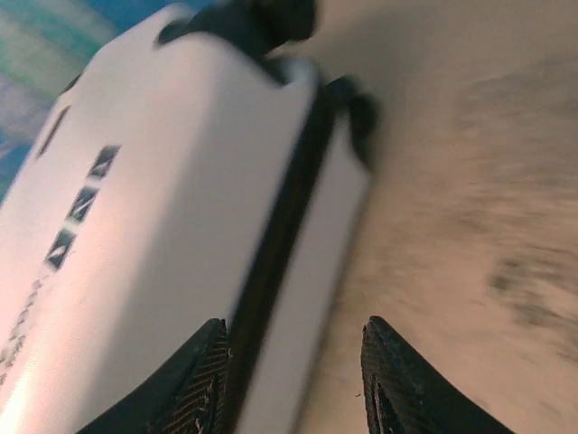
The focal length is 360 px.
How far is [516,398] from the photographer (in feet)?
0.72

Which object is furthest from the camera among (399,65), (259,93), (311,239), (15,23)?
(15,23)

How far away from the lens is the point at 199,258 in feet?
0.65

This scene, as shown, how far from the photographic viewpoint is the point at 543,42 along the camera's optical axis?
294mm

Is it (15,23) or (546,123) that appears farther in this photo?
(15,23)

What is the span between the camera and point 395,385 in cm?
6.7

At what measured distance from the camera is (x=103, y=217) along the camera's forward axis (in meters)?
0.19

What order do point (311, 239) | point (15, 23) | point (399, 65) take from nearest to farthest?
point (311, 239) → point (399, 65) → point (15, 23)

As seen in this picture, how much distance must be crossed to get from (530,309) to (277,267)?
0.557ft

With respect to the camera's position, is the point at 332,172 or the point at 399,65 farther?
the point at 399,65

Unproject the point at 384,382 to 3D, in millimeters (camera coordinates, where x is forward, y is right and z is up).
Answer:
(75, 20, -36)

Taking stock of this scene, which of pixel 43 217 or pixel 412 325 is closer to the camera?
pixel 43 217

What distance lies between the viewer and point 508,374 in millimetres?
226

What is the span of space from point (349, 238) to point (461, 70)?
7.50 inches

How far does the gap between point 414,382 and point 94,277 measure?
170 millimetres

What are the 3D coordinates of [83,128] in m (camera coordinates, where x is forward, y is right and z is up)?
(0.264, -0.155, 0.065)

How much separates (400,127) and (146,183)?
0.26 metres

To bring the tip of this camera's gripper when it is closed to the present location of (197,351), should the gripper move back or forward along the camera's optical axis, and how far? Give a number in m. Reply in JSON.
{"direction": "back", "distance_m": 0.023}

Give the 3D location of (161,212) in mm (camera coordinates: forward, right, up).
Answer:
(185, -67, 1)

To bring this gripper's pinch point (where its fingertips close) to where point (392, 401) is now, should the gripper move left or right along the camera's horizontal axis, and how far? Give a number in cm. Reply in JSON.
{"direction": "right", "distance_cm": 1.9}

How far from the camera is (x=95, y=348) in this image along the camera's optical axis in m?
0.17

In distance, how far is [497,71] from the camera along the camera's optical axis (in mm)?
310

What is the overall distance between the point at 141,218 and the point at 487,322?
0.770ft

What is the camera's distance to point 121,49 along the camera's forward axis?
0.29 m

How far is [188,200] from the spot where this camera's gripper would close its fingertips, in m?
0.12

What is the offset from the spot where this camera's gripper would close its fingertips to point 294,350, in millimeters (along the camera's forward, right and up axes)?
(178, 3, -72)

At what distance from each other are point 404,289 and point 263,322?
0.404 ft
